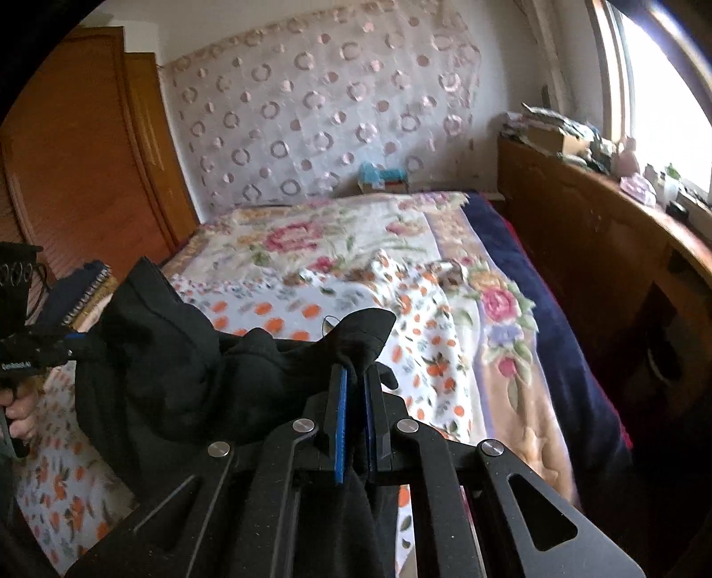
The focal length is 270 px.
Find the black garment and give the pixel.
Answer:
[178, 369]

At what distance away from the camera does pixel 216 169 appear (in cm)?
183.7

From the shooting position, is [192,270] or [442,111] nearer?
[192,270]

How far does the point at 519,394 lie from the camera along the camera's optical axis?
423mm

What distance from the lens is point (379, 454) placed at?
6.9 centimetres

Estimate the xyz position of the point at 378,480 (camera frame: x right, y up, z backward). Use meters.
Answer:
(0.006, -0.049, -0.064)

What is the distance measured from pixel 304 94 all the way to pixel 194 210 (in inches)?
52.46

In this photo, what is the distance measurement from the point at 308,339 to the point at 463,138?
1.96 m

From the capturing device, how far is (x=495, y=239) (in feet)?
2.88

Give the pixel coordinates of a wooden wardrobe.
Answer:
[80, 155]

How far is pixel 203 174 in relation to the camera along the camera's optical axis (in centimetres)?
185.7

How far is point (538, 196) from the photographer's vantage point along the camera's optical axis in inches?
48.32

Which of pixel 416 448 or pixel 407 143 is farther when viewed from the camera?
pixel 407 143

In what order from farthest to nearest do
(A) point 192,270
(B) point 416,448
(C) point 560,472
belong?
(A) point 192,270 → (C) point 560,472 → (B) point 416,448

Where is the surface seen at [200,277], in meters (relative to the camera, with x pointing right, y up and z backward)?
(-0.622, 0.098, -0.980)

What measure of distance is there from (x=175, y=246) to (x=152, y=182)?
398 millimetres

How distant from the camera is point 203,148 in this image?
1.71 metres

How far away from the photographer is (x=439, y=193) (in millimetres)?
1258

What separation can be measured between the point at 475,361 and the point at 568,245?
104.5 centimetres

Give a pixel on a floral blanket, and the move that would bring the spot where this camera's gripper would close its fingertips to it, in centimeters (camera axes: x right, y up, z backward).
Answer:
[333,240], offset (-8.1, 26.8, -88.7)
